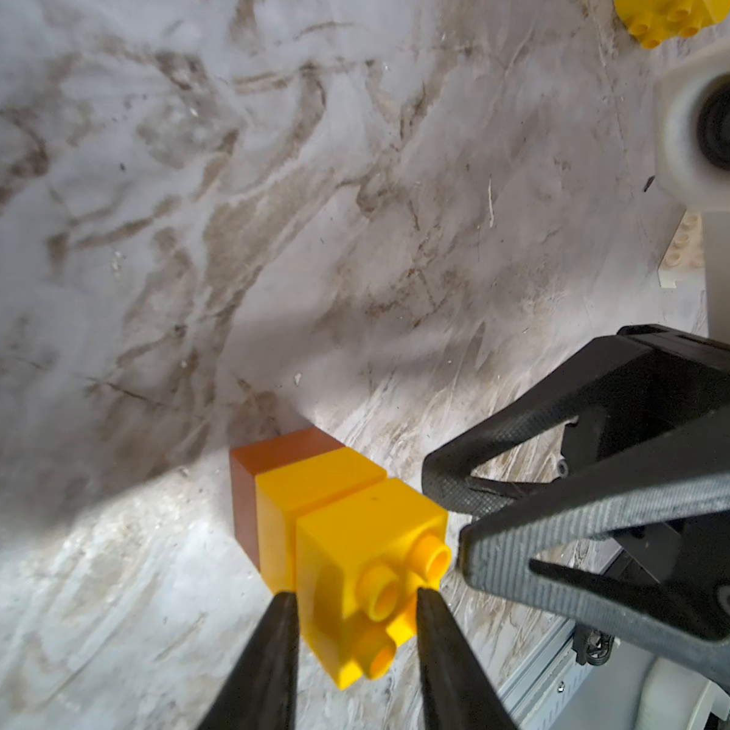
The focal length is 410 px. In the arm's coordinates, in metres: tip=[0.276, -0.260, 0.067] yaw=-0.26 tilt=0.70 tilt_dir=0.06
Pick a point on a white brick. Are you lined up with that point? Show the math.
White brick: pixel (682, 249)
Going straight down, the gripper lands at: (359, 611)
Gap right in the image: about 0.328 m
Gap up in the image: about 0.081 m
Image right, in the arm's axes = (cos(yaw), sin(yaw)) = (cos(-0.26), sin(-0.26)) = (0.966, -0.257)
Image up, in the arm's axes = (-sin(yaw), cos(yaw)) = (0.257, 0.966)
Move = gap right * image right + gap up * image up = 0.328 * (0.966, -0.257) + 0.081 * (0.257, 0.966) = (0.338, -0.006) m
New position = tip + move = (0.276, -0.260) + (0.338, -0.006) = (0.614, -0.266) m
Distance to move = sqrt(0.338^2 + (-0.006)^2) = 0.338 m
Lined up (within 0.02 m)? 0.338 >= 0.02, so no
